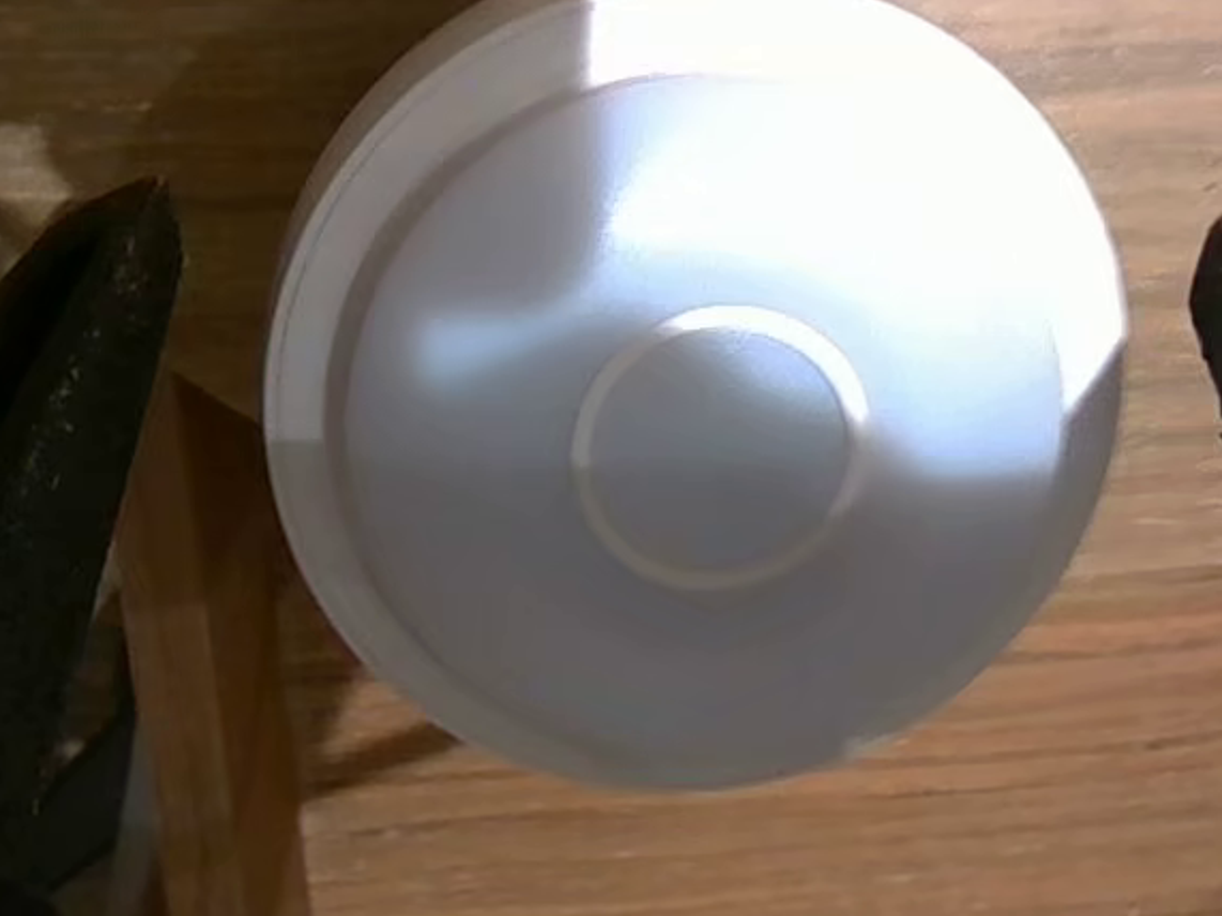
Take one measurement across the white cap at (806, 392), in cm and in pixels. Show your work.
Physical size ≈ 7.5 cm
Opposite edges: (277, 311), (1110, 439)
Apparent size = √((1110 - 277)² + (439 - 311)²) = 843 px
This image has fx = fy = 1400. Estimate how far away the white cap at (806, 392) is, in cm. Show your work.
Depth = focal length × physical size / apparent size = 1400 × 7.5 / 843 = 12.5 cm
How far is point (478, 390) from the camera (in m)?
0.118
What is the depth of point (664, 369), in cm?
11.7
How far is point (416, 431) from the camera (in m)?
0.119
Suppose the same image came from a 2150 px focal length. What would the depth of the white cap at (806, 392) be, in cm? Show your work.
Depth = focal length × physical size / apparent size = 2150 × 7.5 / 843 = 19.1 cm
